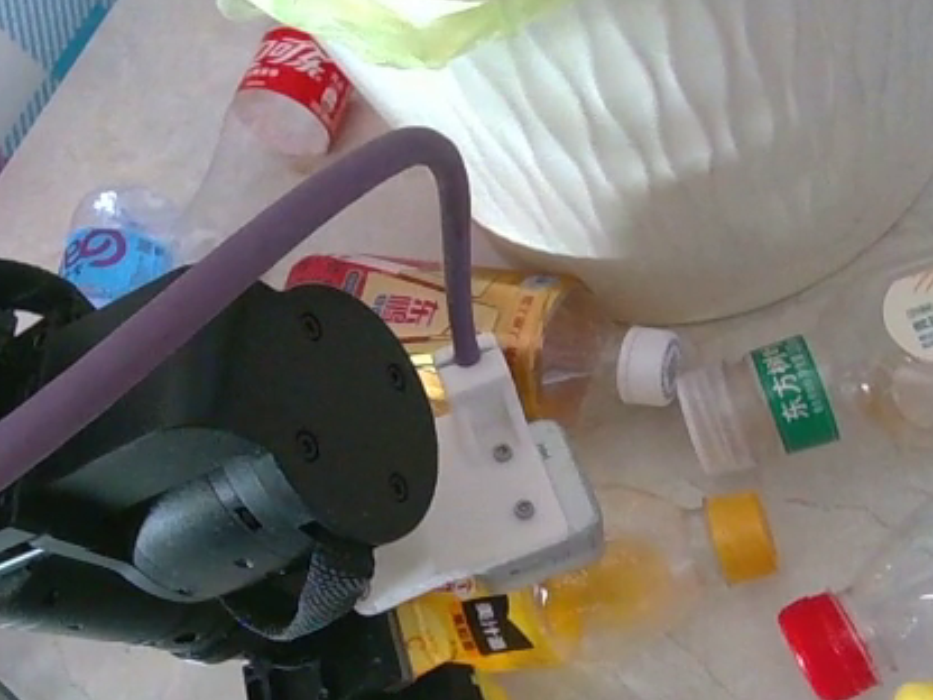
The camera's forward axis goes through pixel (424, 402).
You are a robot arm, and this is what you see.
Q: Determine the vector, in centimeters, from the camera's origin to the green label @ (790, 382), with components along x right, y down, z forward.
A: (12.5, -0.7, 30.1)
